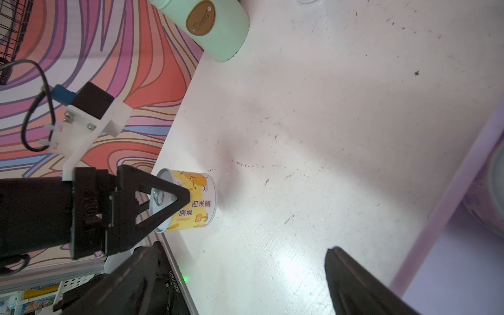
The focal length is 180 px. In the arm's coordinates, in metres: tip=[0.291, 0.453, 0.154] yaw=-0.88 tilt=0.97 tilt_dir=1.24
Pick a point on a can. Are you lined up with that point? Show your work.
Can: pixel (195, 215)
Spot straight below the gripper: (319, 238)
Gap right in the image ~ -0.136 m
Gap up in the image ~ 0.023 m
Image right, in the arm's axes = (cos(yaw), sin(yaw)) = (cos(-0.88), sin(-0.88)) = (0.637, -0.771)
Image up, in the arm's axes = (-sin(yaw), cos(yaw)) = (0.771, 0.637)
Move = gap right * image right + gap up * image up = -0.136 * (0.637, -0.771) + 0.023 * (0.771, 0.637) = (-0.069, 0.120) m
Target = tip + move = (0.291, 0.453) + (-0.069, 0.120) = (0.222, 0.573) m
Distance to move = sqrt((-0.069)**2 + 0.120**2) = 0.138 m
Lined up (within 0.02 m)? 0.138 >= 0.02, so no
